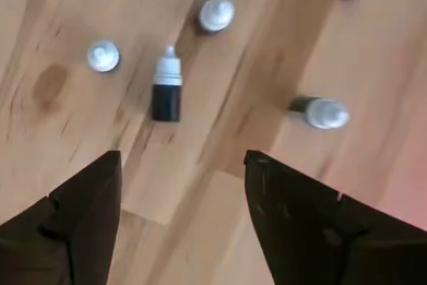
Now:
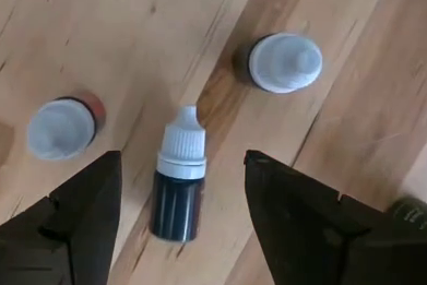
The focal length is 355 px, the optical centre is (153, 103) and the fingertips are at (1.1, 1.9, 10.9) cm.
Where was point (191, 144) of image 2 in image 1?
[173, 65]
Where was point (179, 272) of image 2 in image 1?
[172, 149]
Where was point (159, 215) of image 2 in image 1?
[157, 107]
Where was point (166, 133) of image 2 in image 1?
[158, 61]
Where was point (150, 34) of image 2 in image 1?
[144, 9]
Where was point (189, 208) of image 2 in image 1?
[174, 102]
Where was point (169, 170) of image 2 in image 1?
[161, 81]
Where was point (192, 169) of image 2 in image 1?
[175, 80]
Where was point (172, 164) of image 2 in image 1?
[162, 77]
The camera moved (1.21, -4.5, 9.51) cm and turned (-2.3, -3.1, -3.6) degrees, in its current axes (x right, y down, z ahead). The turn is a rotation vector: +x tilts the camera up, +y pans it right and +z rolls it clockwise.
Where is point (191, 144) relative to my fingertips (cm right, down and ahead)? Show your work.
Match in image 1: (173, 65)
Lens distortion: small
Without the rotation = (173, 65) rotated by (2.3, 3.1, 3.6) degrees = (195, 52)
Parallax in y = 52 - 144 = -92 px
Pixels from centre = 52 - 103 = -51 px
Depth = (focal length * move down - pixels from centre * move ahead) / parallax = (355 * (-4.5) - (-51) * 9.51) / (-92) = (-1597.5 - (-485.01)) / (-92) = -1112.49 / (-92) = 12.1 cm
Right of the camera = (x - centre x) * depth / focal length = (191 - 153) * 12.1 / 355 = 1.3 cm
Down from the camera = (y - centre y) * depth / focal length = (144 - 103) * 12.1 / 355 = 1.4 cm
From the fingertips = (right, down, depth) - fingertips = (1.3, 1.4, 12.1) - (1.1, 1.9, 10.9) = (0.2, -0.5, 1.2) cm
Between the fingers? maybe
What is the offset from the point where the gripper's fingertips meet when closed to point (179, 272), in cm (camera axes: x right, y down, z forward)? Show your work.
Match in image 1: (172, 149)
Lens distortion: small
Without the rotation = (172, 149) rotated by (2.3, 3.1, 3.6) degrees = (189, 136)
Parallax in y = 136 - 272 = -136 px
Pixels from centre = 136 - 103 = 33 px
Depth = (focal length * move down - pixels from centre * move ahead) / parallax = (355 * (-4.5) - 33 * 9.51) / (-136) = (-1597.5 - 313.83) / (-136) = -1911.33 / (-136) = 14.1 cm
Right of the camera = (x - centre x) * depth / focal length = (179 - 153) * 14.1 / 355 = 1.0 cm
Down from the camera = (y - centre y) * depth / focal length = (272 - 103) * 14.1 / 355 = 6.7 cm
From the fingertips = (right, down, depth) - fingertips = (1.0, 6.7, 14.1) - (1.1, 1.9, 10.9) = (-0.1, 4.8, 3.2) cm
Between the fingers? no
